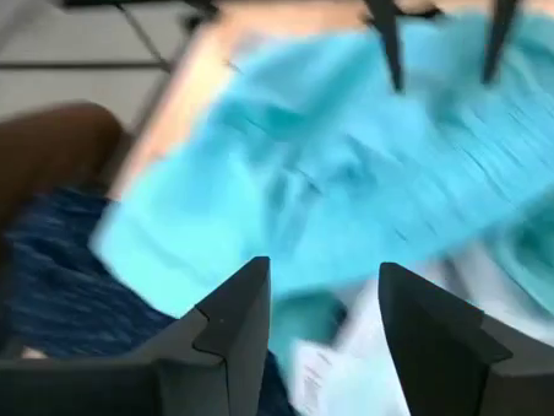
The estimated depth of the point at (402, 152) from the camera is 0.198 meters.
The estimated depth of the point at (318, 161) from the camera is 0.250 meters.
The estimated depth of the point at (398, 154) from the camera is 0.198 meters.
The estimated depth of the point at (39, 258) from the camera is 0.299 meters.
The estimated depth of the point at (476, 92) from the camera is 0.203 meters.
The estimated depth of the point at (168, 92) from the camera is 0.477 meters.
